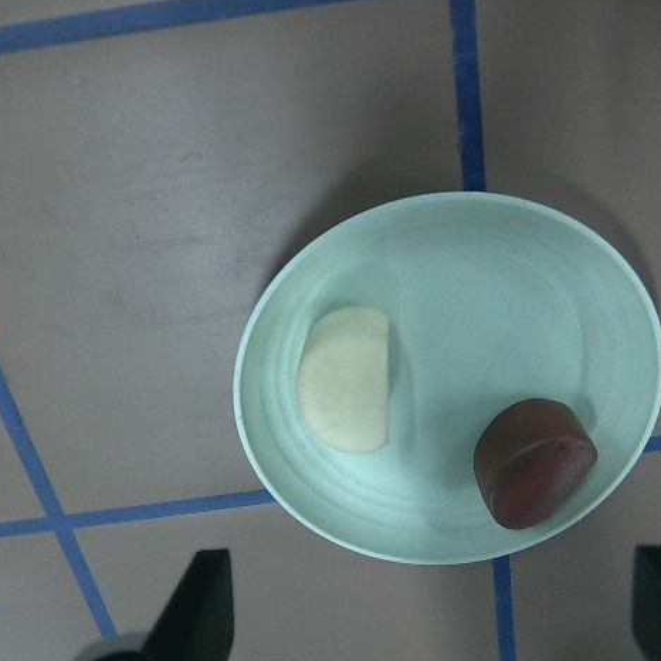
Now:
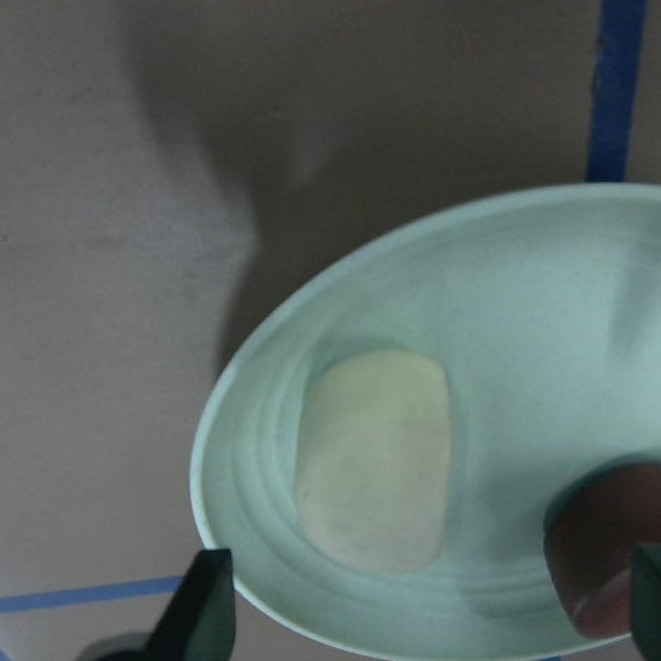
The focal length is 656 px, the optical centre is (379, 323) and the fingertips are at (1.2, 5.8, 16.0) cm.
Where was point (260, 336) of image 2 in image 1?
[275, 283]
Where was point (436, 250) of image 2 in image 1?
[379, 242]
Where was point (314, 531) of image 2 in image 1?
[308, 411]
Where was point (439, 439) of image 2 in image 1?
[379, 345]
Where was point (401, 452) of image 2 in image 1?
[358, 355]
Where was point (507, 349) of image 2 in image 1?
[430, 310]
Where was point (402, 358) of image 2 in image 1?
[362, 309]
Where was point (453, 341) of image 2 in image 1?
[396, 304]
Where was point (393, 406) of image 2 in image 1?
[354, 329]
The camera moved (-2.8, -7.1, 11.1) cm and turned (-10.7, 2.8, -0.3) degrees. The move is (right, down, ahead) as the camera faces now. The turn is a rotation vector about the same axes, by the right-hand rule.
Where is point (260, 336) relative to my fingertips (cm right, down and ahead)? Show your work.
Match in image 1: (275, 283)
Lens distortion: small
Corrected for the turn = (275, 283) rotated by (10.7, -2.8, 0.3) degrees = (239, 155)
Shift in y = 155 - 336 = -181 px
Pixels from centre = 155 - 323 = -168 px
Depth = (focal length * move down - pixels from centre * move ahead) / shift = (656 * (-7.1) - (-168) * 11.1) / (-181) = (-4657.6 - (-1864.8)) / (-181) = -2792.8 / (-181) = 15.4 cm
Right of the camera = (x - centre x) * depth / focal length = (260 - 379) * 15.4 / 656 = -2.8 cm
Down from the camera = (y - centre y) * depth / focal length = (336 - 323) * 15.4 / 656 = 0.3 cm
From the fingertips = (right, down, depth) - fingertips = (-2.8, 0.3, 15.4) - (1.2, 5.8, 16.0) = (-4.0, -5.5, -0.6) cm
Between the fingers? no
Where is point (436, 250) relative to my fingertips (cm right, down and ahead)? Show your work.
Match in image 1: (379, 242)
Lens distortion: small
Corrected for the turn = (379, 242) rotated by (10.7, -2.8, 0.3) degrees = (347, 113)
Shift in y = 113 - 250 = -137 px
Pixels from centre = 113 - 323 = -210 px
Depth = (focal length * move down - pixels from centre * move ahead) / shift = (656 * (-7.1) - (-210) * 11.1) / (-137) = (-4657.6 - (-2331)) / (-137) = -2326.6 / (-137) = 17.0 cm
Right of the camera = (x - centre x) * depth / focal length = (436 - 379) * 17.0 / 656 = 1.5 cm
Down from the camera = (y - centre y) * depth / focal length = (250 - 323) * 17.0 / 656 = -1.9 cm
From the fingertips = (right, down, depth) - fingertips = (1.5, -1.9, 17.0) - (1.2, 5.8, 16.0) = (0.3, -7.7, 1.0) cm
Between the fingers? no
